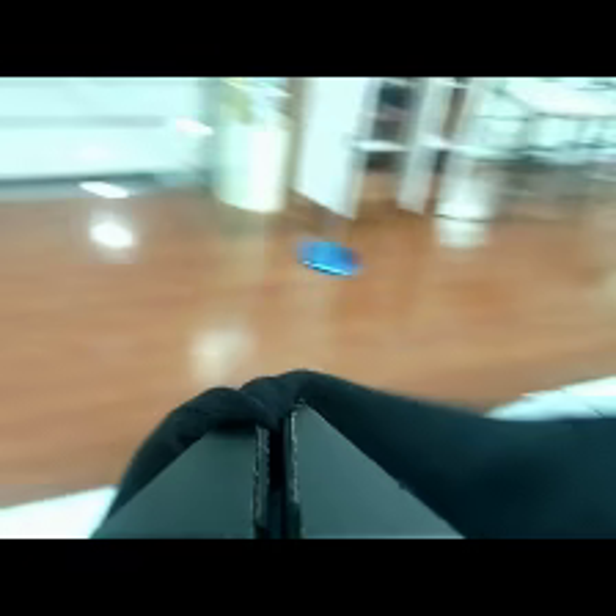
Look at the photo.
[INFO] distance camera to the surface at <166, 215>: 253.3 centimeters
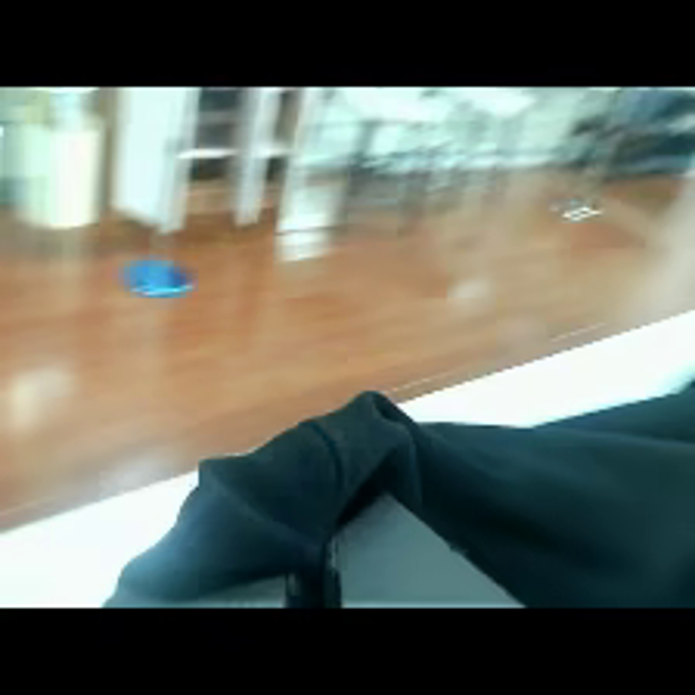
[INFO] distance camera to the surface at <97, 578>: 84.9 centimeters
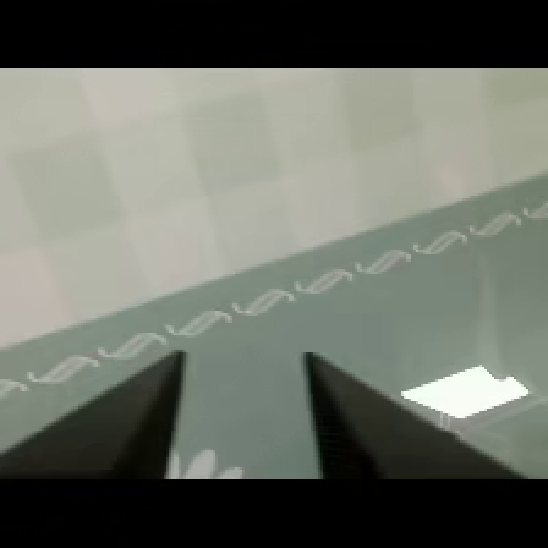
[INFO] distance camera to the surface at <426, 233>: 31.8 centimeters
